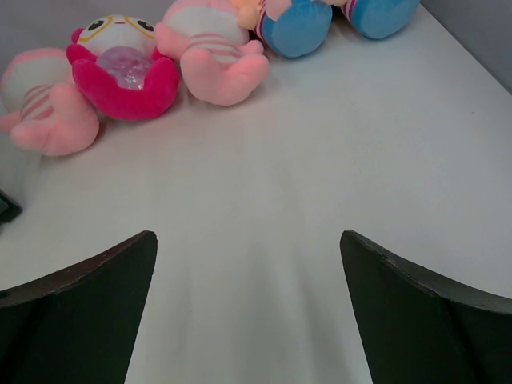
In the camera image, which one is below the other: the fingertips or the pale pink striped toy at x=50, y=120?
The fingertips appear below the pale pink striped toy at x=50, y=120 in the camera image.
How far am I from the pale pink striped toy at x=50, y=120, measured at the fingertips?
About 33.2cm from the pale pink striped toy at x=50, y=120.
